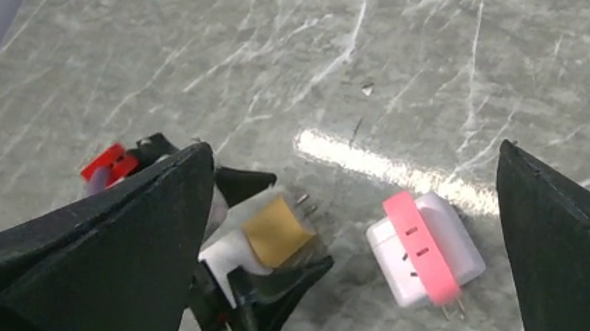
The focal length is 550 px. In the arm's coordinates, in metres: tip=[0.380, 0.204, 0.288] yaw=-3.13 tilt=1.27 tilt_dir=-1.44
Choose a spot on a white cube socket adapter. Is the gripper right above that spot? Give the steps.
White cube socket adapter: pixel (464, 259)
Going straight down, the gripper lands at: (510, 247)
Offset right in the picture ≈ -0.025 m
Offset up in the picture ≈ -0.010 m
Picture right, in the arm's axes = (cos(yaw), sin(yaw)) = (cos(-3.13), sin(-3.13)) = (-1.000, -0.012)
Picture up, in the arm's axes = (-sin(yaw), cos(yaw)) = (0.012, -1.000)
Move = offset right · picture right + offset up · picture up = -0.025 · (-1.000, -0.012) + (-0.010) · (0.012, -1.000) = (0.025, 0.010) m
Target = tip + move = (0.380, 0.204) + (0.025, 0.010) = (0.405, 0.214) m
Distance to move = √(0.025² + 0.010²) = 0.027 m
Lined up (within 0.02 m)? 0.027 ≥ 0.02, so no
